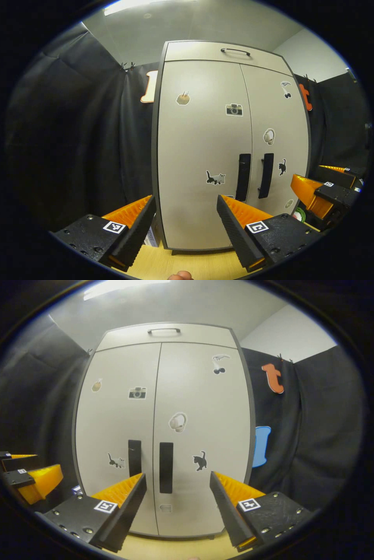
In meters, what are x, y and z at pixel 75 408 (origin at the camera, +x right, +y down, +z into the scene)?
(-0.347, -0.046, 0.269)

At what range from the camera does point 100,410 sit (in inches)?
10.72

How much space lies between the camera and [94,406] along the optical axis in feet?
0.893

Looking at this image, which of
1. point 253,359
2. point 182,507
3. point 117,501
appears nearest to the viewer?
point 117,501

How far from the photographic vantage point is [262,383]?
735mm

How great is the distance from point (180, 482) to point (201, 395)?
0.821 ft

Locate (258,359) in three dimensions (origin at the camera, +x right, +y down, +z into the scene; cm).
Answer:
(57.2, -53.8, 75.9)

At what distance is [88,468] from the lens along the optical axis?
0.251m

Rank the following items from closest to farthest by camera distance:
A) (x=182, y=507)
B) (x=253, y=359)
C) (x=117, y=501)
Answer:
(x=117, y=501), (x=182, y=507), (x=253, y=359)

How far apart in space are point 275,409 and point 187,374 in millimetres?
741

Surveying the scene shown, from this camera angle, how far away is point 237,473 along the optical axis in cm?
28.5

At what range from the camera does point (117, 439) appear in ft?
0.884

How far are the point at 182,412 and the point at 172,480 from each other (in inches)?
7.72

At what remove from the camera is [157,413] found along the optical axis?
0.287 m

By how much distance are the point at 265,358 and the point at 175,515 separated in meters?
1.228

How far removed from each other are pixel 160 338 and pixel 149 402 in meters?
0.257

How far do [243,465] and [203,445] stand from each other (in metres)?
0.133

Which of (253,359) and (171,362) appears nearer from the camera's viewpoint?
(171,362)

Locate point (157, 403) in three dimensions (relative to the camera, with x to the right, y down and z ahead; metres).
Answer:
(-0.071, -0.044, 0.289)

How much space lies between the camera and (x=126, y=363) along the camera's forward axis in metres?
0.296

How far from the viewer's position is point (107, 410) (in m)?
0.275

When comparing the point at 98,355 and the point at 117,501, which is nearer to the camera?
the point at 117,501

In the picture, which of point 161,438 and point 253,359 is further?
point 253,359
